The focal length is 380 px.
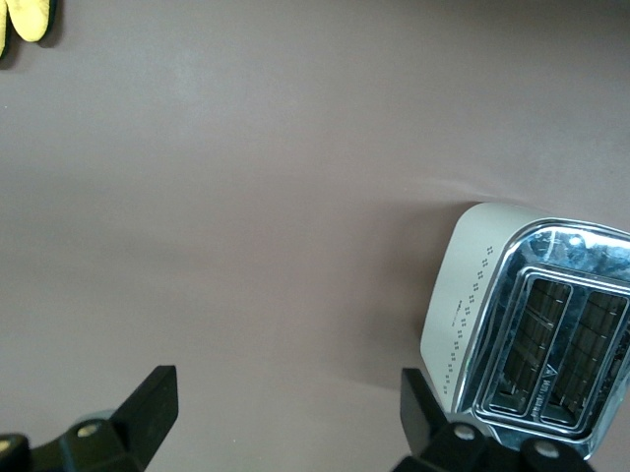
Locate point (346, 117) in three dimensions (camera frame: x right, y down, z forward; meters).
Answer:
(0.039, -0.158, 0.499)

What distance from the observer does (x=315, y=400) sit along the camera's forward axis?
576mm

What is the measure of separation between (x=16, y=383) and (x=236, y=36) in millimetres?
628

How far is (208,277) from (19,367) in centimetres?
34.6

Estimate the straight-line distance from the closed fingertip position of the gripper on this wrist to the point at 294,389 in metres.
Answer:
0.445

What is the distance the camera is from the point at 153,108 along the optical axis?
20.11 inches

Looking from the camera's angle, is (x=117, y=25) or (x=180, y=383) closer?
(x=117, y=25)

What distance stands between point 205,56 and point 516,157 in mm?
429

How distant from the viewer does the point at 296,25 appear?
19.00 inches

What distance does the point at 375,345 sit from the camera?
55.4 centimetres

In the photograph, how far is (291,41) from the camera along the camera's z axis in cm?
48.6

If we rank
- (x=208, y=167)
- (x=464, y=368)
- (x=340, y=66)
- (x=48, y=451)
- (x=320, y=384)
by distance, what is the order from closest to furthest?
1. (x=48, y=451)
2. (x=464, y=368)
3. (x=340, y=66)
4. (x=208, y=167)
5. (x=320, y=384)

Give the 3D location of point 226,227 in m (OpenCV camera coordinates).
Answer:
(-0.127, -0.014, 0.535)

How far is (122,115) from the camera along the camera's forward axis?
51.5 centimetres

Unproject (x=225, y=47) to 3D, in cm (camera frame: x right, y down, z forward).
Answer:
(-11.9, -24.7, 49.2)

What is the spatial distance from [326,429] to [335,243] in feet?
0.961

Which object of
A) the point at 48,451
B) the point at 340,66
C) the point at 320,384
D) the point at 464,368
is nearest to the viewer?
the point at 48,451

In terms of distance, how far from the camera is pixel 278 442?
59.3 cm

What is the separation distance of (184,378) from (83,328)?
0.171 m

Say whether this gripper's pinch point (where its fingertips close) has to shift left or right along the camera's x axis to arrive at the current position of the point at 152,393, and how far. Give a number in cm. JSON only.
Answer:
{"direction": "left", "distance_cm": 4.5}

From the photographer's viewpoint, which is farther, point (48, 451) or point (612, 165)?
point (612, 165)

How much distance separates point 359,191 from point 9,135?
0.495 m

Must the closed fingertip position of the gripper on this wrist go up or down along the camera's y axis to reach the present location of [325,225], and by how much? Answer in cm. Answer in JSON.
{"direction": "up", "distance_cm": 7.6}

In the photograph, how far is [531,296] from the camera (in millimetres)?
378

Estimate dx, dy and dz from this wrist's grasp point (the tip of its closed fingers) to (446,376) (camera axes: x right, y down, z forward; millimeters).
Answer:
(152, 92, 252)

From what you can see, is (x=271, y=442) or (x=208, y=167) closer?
(x=208, y=167)

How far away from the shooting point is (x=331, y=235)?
52.9 cm
